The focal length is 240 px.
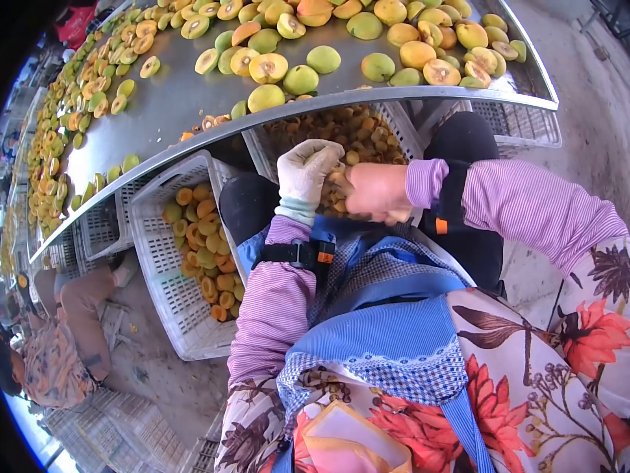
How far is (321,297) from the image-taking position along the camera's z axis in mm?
358

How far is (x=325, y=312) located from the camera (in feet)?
1.177

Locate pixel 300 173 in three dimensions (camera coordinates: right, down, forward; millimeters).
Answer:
(-18, -76, 286)

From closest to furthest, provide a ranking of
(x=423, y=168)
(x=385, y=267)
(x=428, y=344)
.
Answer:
(x=428, y=344), (x=423, y=168), (x=385, y=267)

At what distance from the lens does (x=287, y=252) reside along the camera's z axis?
0.987ft

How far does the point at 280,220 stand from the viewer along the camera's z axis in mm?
311

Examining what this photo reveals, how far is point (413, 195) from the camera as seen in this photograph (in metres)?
0.228

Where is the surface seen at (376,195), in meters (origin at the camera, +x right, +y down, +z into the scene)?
(0.066, -0.045, 0.254)

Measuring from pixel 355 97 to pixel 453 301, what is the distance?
307mm

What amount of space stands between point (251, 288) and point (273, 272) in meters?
0.041

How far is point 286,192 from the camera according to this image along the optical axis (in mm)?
308

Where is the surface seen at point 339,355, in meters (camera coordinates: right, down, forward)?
(0.018, 0.100, 0.187)

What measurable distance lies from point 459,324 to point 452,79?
0.387m

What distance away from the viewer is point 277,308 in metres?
0.284

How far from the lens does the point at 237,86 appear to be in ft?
1.320

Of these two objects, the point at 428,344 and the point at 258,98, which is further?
the point at 258,98

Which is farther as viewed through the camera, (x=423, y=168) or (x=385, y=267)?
(x=385, y=267)

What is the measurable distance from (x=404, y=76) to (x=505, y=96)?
0.195m

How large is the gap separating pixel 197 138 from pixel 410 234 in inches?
15.72

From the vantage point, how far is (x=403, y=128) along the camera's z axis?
1.592 feet

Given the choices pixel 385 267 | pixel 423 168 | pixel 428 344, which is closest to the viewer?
pixel 428 344

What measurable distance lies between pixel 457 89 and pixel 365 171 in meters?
0.242

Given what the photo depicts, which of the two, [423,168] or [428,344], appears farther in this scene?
[423,168]
